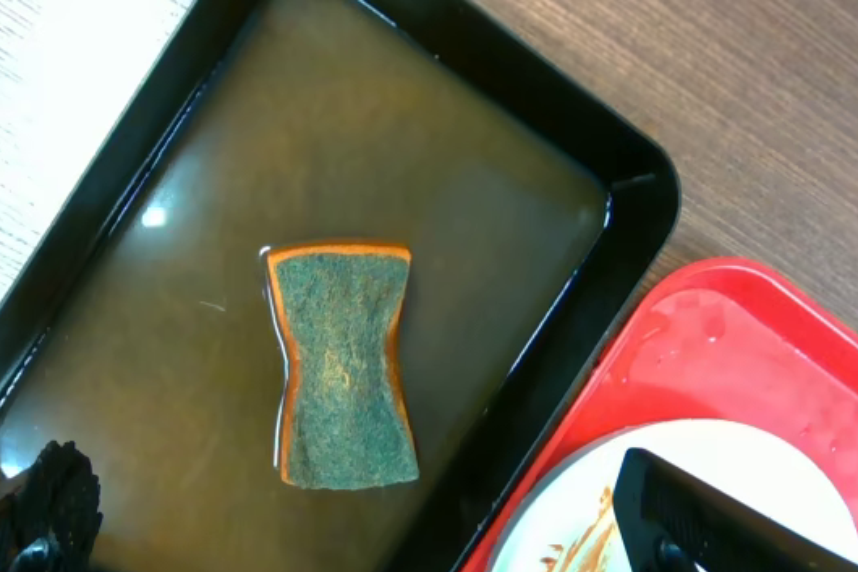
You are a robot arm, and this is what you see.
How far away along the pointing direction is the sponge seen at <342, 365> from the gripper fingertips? 0.091 metres forward.
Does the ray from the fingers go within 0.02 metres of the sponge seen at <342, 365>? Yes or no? no
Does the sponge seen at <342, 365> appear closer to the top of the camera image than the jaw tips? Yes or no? Yes.
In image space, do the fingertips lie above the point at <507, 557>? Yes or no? Yes.
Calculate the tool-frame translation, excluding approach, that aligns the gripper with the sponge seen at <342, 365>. 0.004 metres left, 0.037 metres down.
